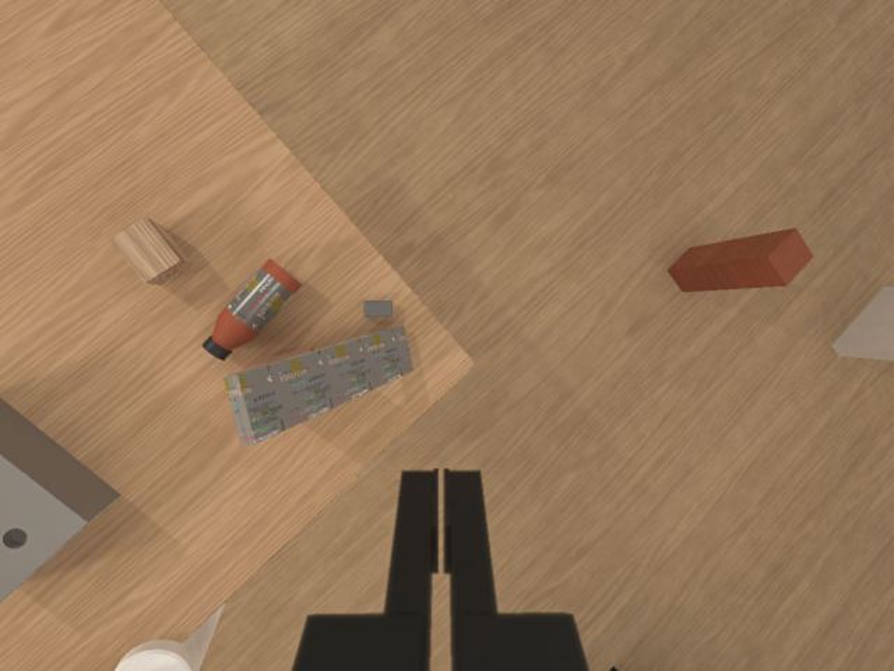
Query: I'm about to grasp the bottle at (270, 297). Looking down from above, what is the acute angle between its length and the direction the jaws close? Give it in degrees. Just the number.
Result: 50
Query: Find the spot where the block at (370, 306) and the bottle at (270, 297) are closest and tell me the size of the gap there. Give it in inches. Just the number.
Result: 3.0
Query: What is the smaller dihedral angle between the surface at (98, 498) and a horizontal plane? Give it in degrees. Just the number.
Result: 90
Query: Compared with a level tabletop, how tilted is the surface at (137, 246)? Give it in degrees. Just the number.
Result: 0
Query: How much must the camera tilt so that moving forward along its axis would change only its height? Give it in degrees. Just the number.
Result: 14
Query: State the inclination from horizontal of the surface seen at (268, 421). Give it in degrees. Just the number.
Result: 46
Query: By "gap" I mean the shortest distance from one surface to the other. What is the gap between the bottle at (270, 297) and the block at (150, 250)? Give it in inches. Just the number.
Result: 2.5
